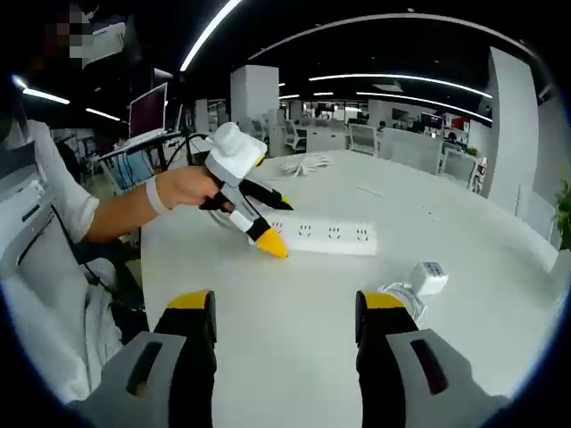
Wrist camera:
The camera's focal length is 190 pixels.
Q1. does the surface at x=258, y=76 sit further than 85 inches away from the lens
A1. yes

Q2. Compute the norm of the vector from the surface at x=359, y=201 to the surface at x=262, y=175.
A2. 13.3 inches

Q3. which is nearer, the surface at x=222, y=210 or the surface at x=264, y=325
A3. the surface at x=264, y=325

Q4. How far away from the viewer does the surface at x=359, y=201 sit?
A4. 17.7 inches

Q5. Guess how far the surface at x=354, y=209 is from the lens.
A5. 16.3 inches

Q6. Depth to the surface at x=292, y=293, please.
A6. 8.5 inches

